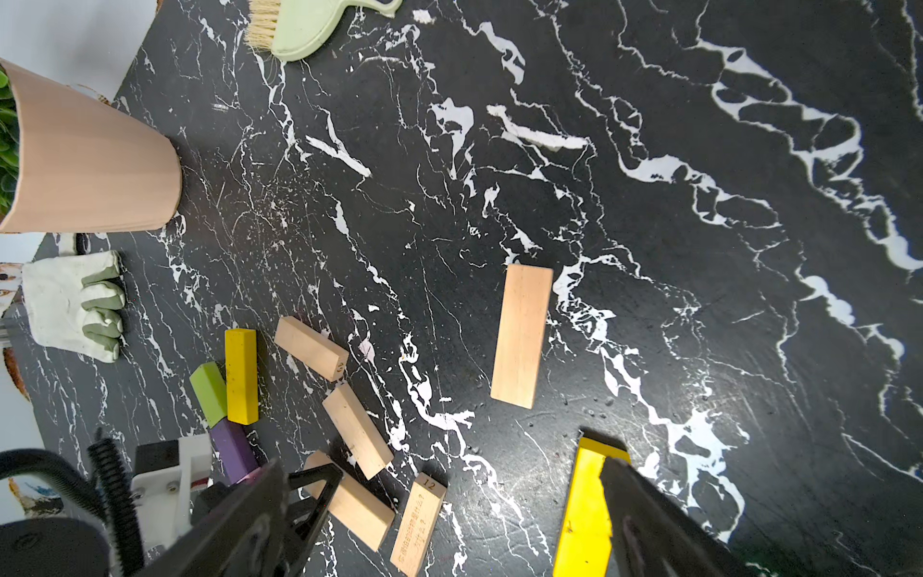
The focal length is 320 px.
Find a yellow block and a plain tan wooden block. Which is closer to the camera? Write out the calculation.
Yellow block: at (238, 337), depth ~ 32.9 cm
Plain tan wooden block: at (527, 291), depth ~ 21.6 cm
Compare the depths: 21.6 < 32.9
Closer: plain tan wooden block
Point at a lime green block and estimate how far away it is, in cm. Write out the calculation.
Pixel: (206, 379)
Opposite edges: (200, 365), (222, 418)
Size in pixels = sqrt((222 - 200)**2 + (418 - 365)**2) = 57 px
Physical size ~ 6.0 cm
Distance from the camera = focal length * physical size / size in pixels = 320 * 6.0 / 57 = 33.7 cm
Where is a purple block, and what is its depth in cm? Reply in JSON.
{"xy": [229, 435], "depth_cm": 34.2}
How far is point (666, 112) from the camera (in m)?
0.193
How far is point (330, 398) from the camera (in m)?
0.287
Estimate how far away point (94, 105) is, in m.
0.311
